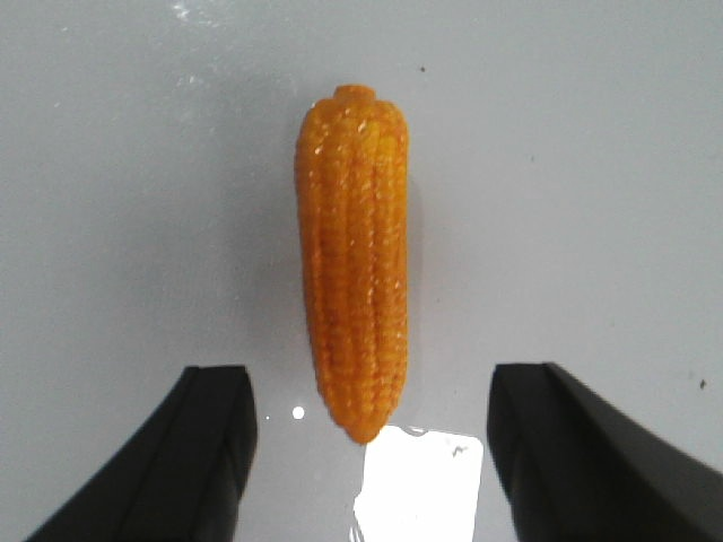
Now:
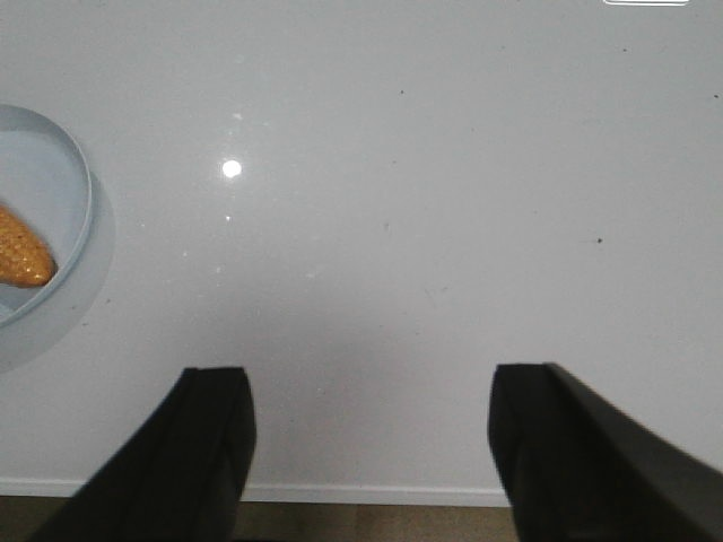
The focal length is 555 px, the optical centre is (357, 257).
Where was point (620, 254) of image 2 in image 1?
out of view
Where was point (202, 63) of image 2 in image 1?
out of view
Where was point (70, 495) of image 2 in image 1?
out of view
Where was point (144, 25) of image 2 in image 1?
out of view
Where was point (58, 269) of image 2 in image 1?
out of view
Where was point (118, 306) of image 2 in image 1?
out of view
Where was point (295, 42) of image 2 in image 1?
out of view
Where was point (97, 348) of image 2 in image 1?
out of view
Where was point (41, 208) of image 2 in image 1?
out of view
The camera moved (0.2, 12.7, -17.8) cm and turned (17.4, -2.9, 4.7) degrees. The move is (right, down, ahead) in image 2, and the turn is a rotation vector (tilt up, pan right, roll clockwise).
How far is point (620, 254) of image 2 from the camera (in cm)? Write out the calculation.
Same point in image 1: out of view, so can't triangulate
Depth by eye ≈ 39.0 cm
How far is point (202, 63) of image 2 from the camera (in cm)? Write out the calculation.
Same point in image 1: out of view, so can't triangulate
Depth by eye ≈ 45.6 cm
